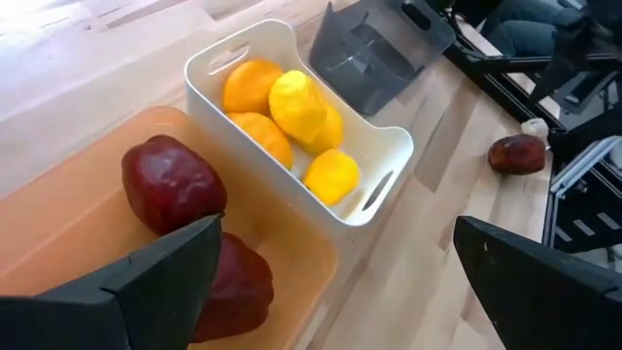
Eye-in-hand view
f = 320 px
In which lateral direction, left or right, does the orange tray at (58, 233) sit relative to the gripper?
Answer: left
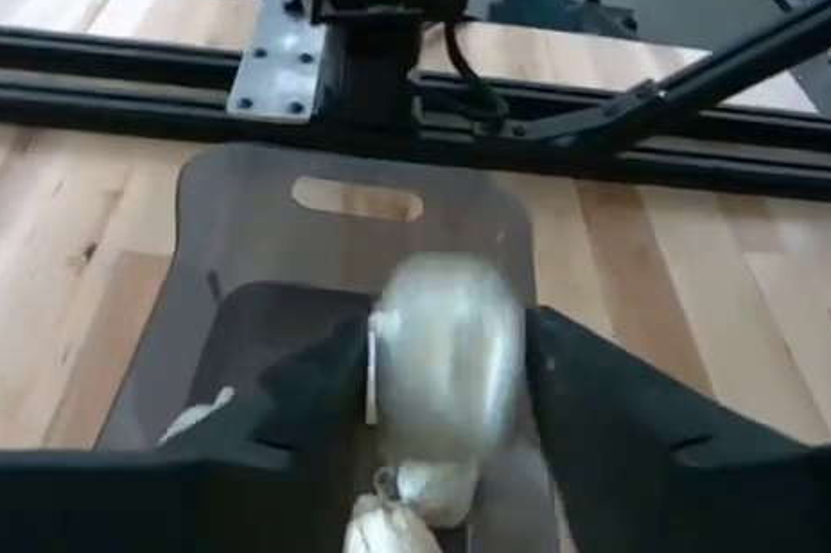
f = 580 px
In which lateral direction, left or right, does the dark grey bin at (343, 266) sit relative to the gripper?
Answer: left
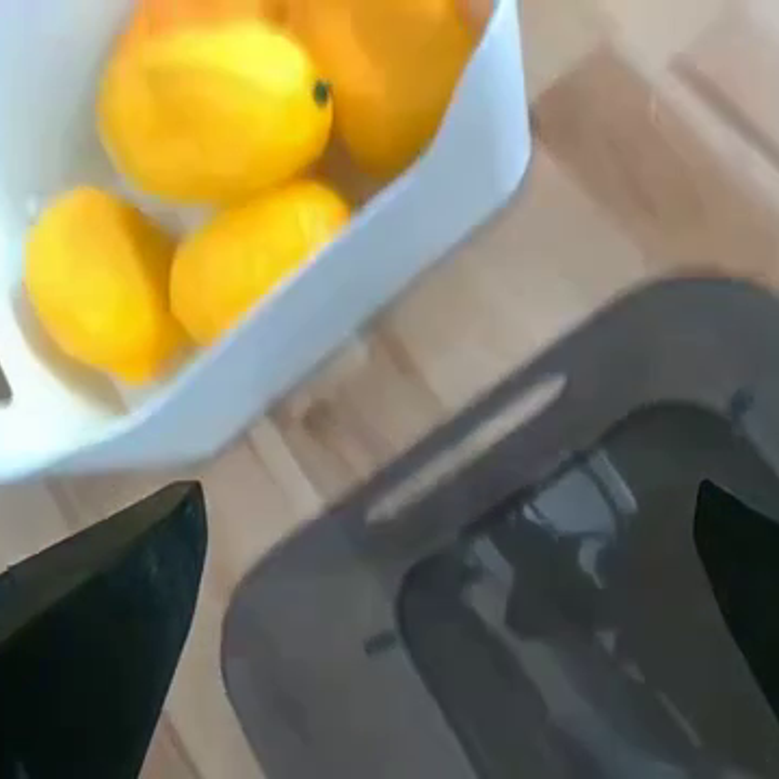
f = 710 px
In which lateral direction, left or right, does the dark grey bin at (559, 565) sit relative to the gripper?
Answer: right
